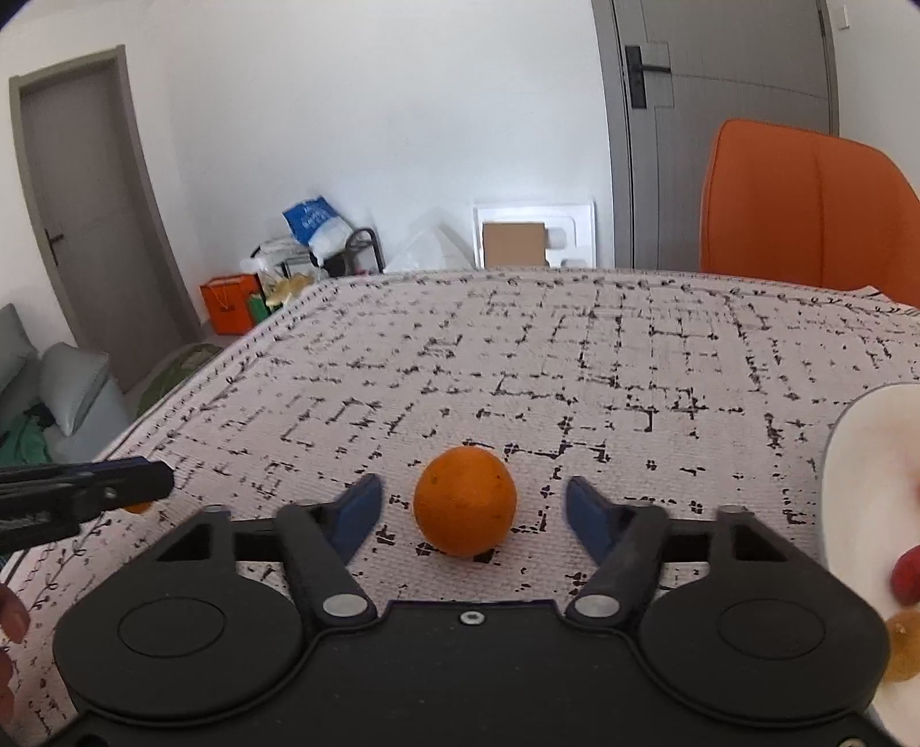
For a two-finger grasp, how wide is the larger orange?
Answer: 4.0 cm
